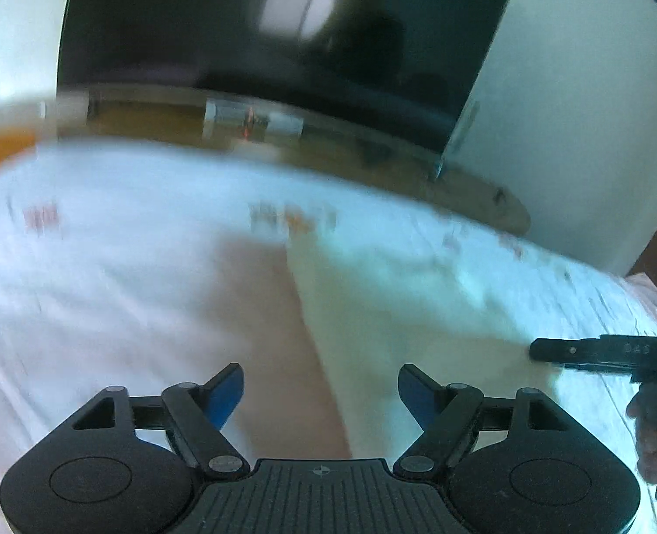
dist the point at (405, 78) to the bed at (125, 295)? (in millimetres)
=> 814 millimetres
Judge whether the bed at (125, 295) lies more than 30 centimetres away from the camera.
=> no
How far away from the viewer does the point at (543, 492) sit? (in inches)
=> 1.6 inches
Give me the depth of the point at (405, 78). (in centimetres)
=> 72.6 centimetres
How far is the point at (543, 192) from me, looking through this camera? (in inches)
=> 47.0 inches
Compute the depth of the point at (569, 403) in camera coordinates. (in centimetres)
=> 24.4 centimetres
